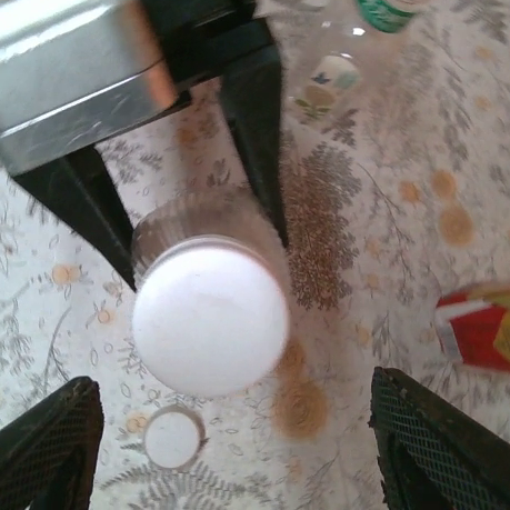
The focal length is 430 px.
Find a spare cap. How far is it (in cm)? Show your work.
Pixel: (173, 438)
Opposite edges: (158, 464), (189, 409)
Span in the image = √((189 - 158)² + (464 - 409)²) = 63 px
Real span ≈ 4.2 cm
Depth = focal length · real span / span in the image = 430 · 4.2 / 63 = 28.7 cm
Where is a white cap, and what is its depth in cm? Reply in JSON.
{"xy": [210, 316], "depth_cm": 10.4}
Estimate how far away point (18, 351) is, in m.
0.289
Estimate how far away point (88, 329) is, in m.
0.302
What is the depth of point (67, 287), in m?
0.304
